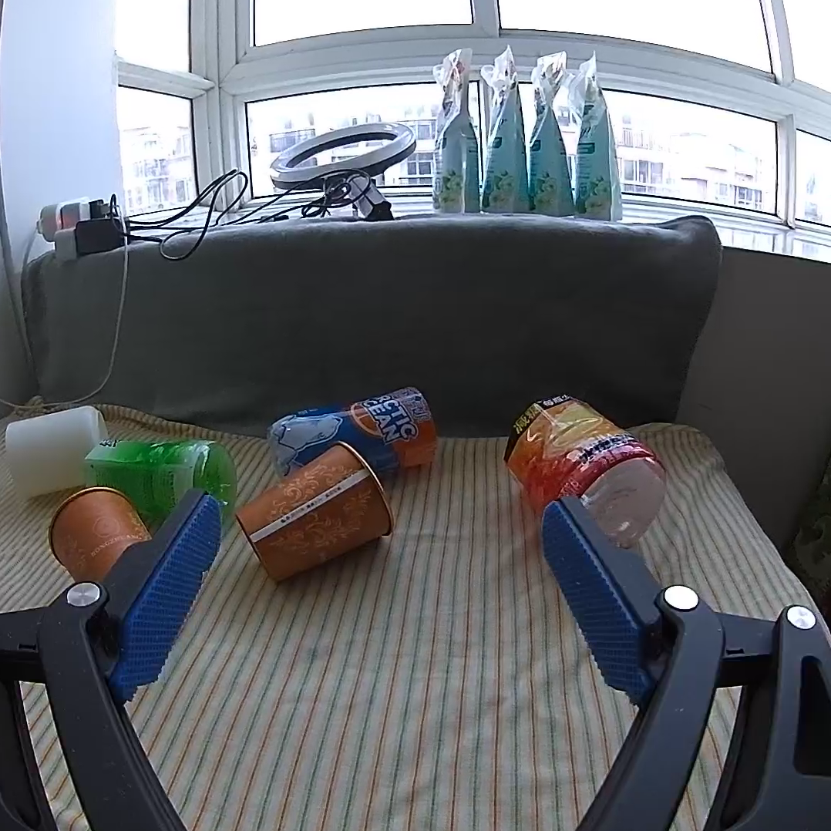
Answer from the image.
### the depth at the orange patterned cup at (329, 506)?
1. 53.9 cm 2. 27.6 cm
2. 27.6 cm

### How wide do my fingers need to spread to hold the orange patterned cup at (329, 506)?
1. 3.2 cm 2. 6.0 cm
2. 6.0 cm

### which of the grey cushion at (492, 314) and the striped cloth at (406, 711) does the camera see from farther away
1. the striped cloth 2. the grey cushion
2. the grey cushion

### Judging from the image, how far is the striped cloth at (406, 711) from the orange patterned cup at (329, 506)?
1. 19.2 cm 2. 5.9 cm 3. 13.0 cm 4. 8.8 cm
3. 13.0 cm

